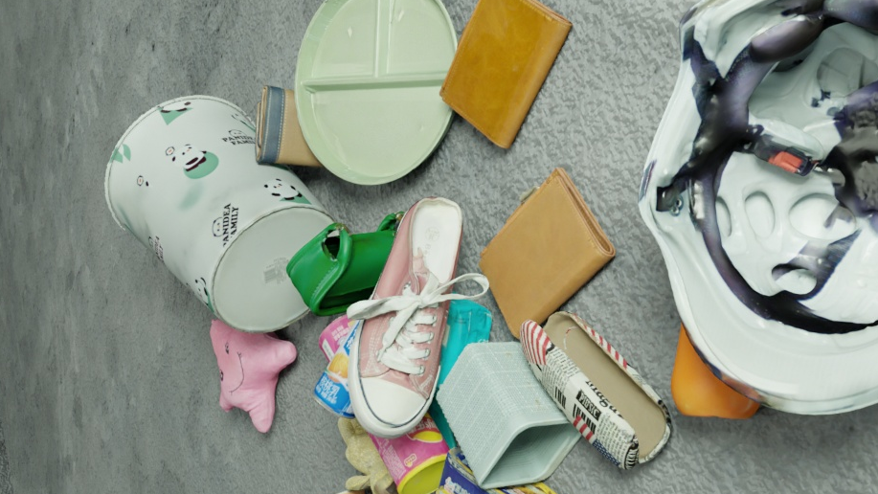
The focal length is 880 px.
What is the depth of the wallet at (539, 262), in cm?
81.6
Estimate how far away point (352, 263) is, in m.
0.942
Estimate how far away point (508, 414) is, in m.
0.777
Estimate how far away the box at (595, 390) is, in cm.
75.3
